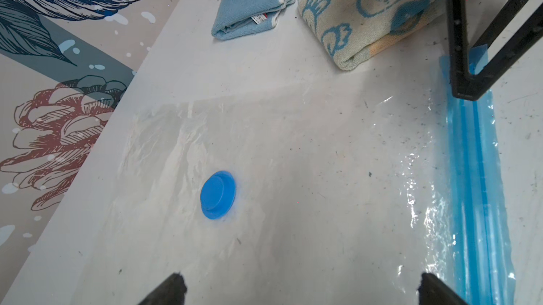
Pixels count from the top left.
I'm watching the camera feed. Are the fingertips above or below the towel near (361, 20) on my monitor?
Below.

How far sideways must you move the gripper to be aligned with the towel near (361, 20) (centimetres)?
Right: 7 cm.

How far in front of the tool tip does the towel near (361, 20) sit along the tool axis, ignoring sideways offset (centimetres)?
23 cm.

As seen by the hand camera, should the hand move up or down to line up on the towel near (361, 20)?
Up.

